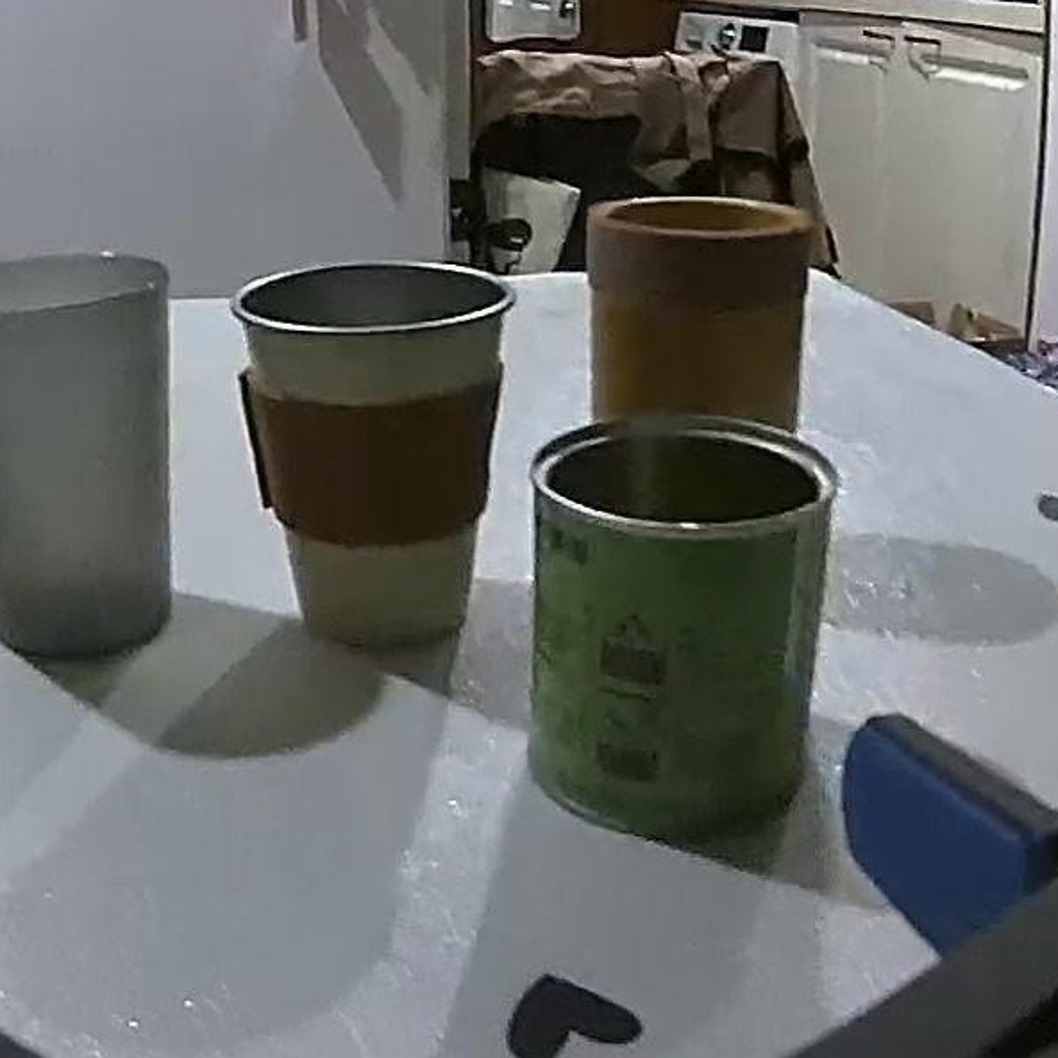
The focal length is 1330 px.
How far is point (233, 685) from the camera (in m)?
0.38
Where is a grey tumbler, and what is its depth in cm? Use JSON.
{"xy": [54, 447], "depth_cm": 37.1}
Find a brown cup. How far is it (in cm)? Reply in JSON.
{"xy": [697, 317], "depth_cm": 39.7}
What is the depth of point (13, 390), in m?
0.36
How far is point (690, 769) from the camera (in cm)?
29.9
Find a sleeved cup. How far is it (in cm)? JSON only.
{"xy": [374, 447], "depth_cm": 37.3}
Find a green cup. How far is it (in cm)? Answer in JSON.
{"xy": [669, 626], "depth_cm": 28.8}
